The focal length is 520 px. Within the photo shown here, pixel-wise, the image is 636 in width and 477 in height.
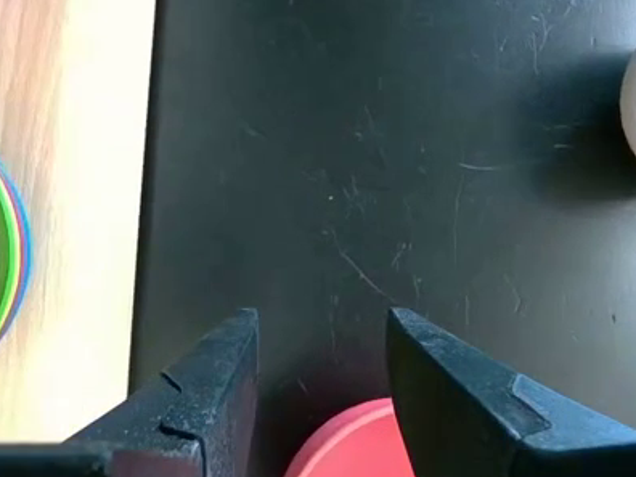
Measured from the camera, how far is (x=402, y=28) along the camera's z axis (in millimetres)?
344

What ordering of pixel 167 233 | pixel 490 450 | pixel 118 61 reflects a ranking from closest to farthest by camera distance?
pixel 490 450, pixel 118 61, pixel 167 233

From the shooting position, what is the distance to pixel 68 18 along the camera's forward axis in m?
0.249

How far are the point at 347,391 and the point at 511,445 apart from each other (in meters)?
0.269

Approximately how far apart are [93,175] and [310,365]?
165mm

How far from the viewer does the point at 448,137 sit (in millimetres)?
350

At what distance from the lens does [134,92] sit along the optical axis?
25.7 cm

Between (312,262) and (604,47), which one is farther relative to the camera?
(604,47)

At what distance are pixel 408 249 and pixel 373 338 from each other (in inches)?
2.38

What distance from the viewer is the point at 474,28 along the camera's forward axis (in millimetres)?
359

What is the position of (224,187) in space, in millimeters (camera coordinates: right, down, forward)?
(-56, -30, 308)

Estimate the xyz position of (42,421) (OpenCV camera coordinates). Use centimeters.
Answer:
(-13.0, 8.7, 23.6)

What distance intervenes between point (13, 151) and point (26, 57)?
4.6 cm

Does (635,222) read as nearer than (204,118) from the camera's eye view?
No

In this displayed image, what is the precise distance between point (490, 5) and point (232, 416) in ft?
1.202

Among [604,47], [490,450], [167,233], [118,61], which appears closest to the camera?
[490,450]

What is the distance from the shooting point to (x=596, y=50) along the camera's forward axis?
15.15 inches

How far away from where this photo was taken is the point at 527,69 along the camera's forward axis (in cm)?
36.8

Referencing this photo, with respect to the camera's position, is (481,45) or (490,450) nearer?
(490,450)

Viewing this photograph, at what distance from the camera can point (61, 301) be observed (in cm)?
24.2

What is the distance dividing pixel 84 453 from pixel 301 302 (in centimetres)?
28.5

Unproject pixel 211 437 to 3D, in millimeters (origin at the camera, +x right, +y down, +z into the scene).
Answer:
(-13, 23, 60)

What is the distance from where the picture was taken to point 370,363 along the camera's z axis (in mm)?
327
